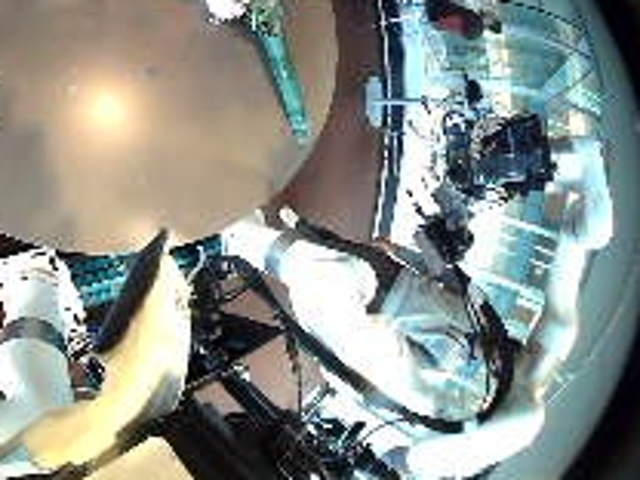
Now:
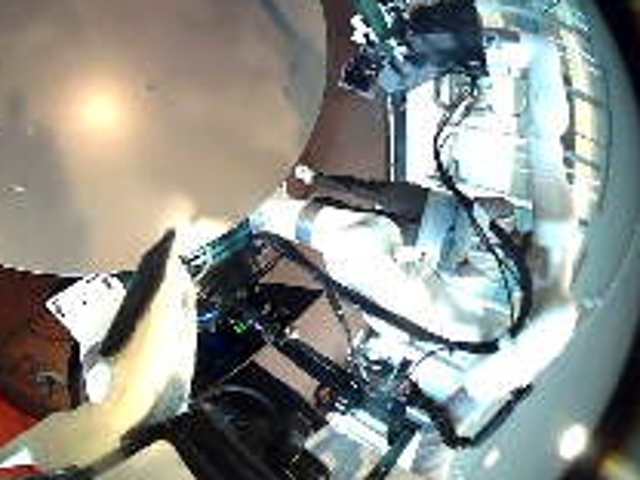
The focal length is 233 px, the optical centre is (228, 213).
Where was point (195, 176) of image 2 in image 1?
[172, 175]
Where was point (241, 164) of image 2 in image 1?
[223, 177]
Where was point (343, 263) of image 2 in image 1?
[308, 298]
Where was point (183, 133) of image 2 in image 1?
[170, 128]
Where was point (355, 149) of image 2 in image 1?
[342, 203]
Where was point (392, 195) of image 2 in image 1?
[370, 252]
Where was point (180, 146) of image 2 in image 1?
[164, 139]
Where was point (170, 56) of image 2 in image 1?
[179, 51]
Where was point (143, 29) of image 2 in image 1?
[161, 18]
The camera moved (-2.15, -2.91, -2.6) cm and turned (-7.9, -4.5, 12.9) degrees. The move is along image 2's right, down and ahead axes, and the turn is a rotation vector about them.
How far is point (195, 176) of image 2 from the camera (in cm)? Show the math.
In image 1: (172, 175)
Lens distortion: small
Without the rotation = (172, 175) rotated by (7.9, 4.5, -12.9) degrees = (179, 154)
Parallax in y = 154 − 176 = -22 px
Pixels from centre = 154 − 213 = -59 px
Depth = (focal length × move down − pixels from centre × move ahead) ÷ parallax = (233 × (-2.91) − (-59) × (-2.6)) ÷ (-22) = (-678.03 − 153.4) ÷ (-22) = -831.43 ÷ (-22) = 37.8 cm
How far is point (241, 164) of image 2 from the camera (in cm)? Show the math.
In image 1: (223, 177)
Lens distortion: small
Without the rotation = (223, 177) rotated by (7.9, 4.5, -12.9) degrees = (229, 143)
Parallax in y = 143 − 164 = -21 px
Pixels from centre = 143 − 213 = -70 px
Depth = (focal length × move down − pixels from centre × move ahead) ÷ parallax = (233 × (-2.91) − (-70) × (-2.6)) ÷ (-21) = (-678.03 − 182) ÷ (-21) = -860.03 ÷ (-21) = 41.0 cm
